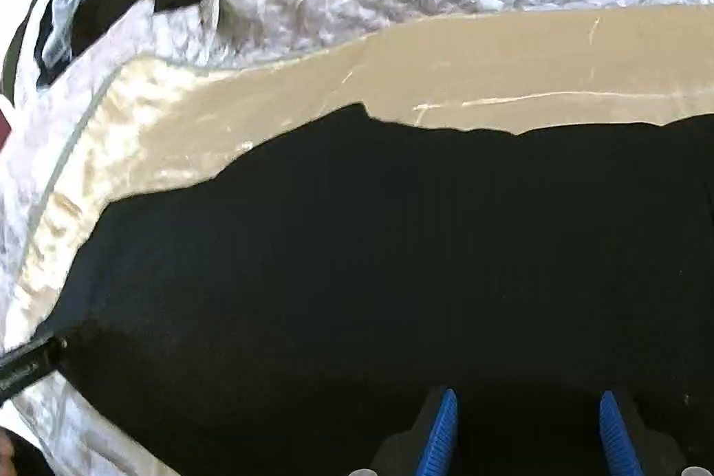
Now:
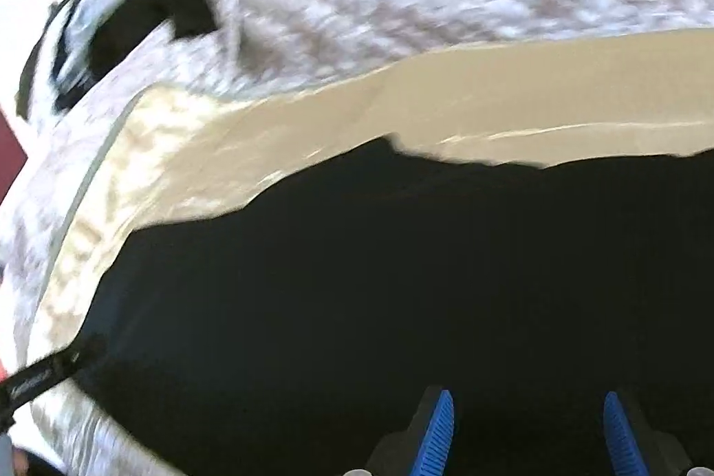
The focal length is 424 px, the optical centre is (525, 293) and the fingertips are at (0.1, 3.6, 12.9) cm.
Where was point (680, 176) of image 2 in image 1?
[657, 146]
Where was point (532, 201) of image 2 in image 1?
[508, 172]
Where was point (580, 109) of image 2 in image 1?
[557, 78]
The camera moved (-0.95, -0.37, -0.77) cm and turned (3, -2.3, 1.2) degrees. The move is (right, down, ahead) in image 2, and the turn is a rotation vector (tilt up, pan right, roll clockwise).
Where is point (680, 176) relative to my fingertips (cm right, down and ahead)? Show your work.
Match in image 1: (657, 146)
Lens distortion: too large to triangulate
Estimated depth ≈ 18.7 cm
Right of the camera ≈ 7.4 cm
Down from the camera ≈ -5.6 cm
Offset = (right, down, depth) − fingertips = (7.4, -5.6, 18.7) − (0.1, 3.6, 12.9) = (7.3, -9.2, 5.8) cm
Between the fingers? no
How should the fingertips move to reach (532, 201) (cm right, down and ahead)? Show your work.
Match in image 1: (508, 172)
Lens distortion: small
With the camera's turn undone = (508, 172) rotated by (-3, 2.3, -1.2) degrees = (523, 196)
Parallax in x = 523 − 532 = -9 px, too small to triangulate
Estimated depth ≈ 20.5 cm
Right of the camera = (x − centre x) × depth ÷ focal length = (532 − 525) × 20.5 ÷ 424 = 0.3 cm
Down from the camera = (y − centre y) × depth ÷ focal length = (201 − 293) × 20.5 ÷ 424 = -4.4 cm
Offset = (right, down, depth) − fingertips = (0.3, -4.4, 20.5) − (0.1, 3.6, 12.9) = (0.2, -8.0, 7.6) cm
Between the fingers? no
